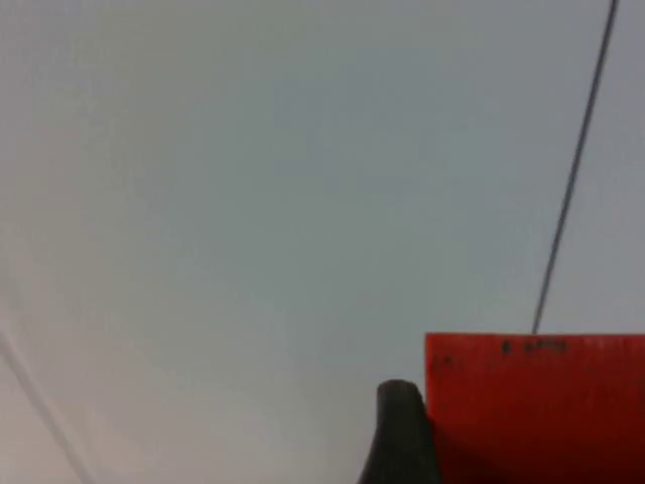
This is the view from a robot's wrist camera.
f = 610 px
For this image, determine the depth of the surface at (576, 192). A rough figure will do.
14 inches.

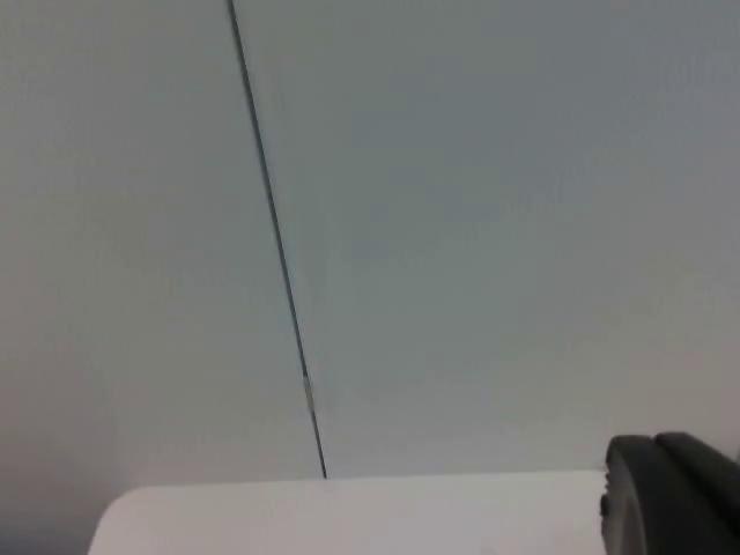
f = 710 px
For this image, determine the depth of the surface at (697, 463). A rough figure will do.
4 inches.

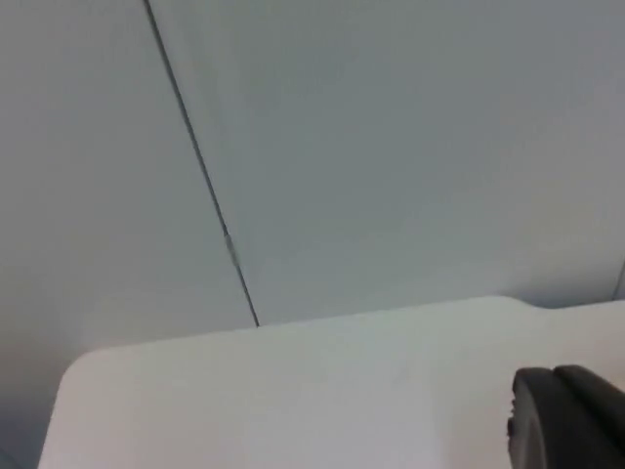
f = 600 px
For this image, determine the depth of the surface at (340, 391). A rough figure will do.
23 inches.

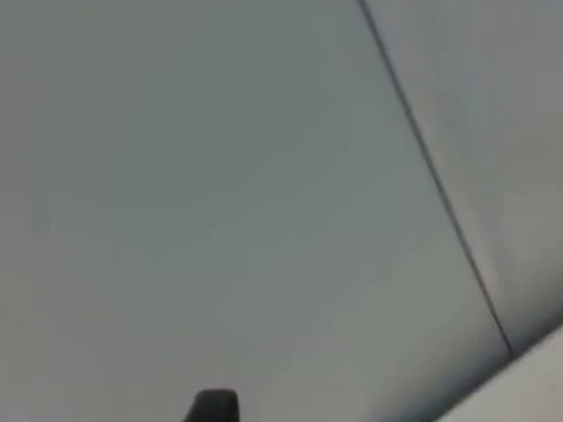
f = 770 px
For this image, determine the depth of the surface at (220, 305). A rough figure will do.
16 inches.

